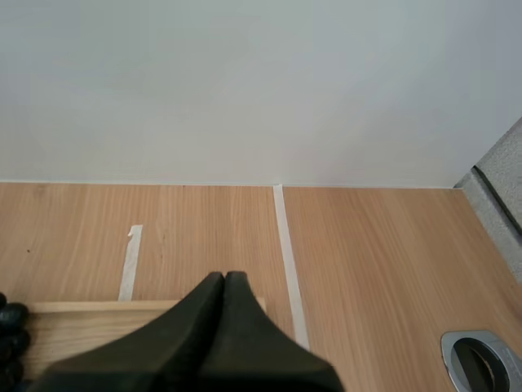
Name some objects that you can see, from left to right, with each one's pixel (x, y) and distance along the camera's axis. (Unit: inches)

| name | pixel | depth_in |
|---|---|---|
| black round object | [15, 369] | 9.1 |
| black round object | [20, 340] | 9.5 |
| wooden tray | [58, 331] | 10.5 |
| white tape strip | [126, 292] | 11.9 |
| white tape strip | [301, 336] | 11.8 |

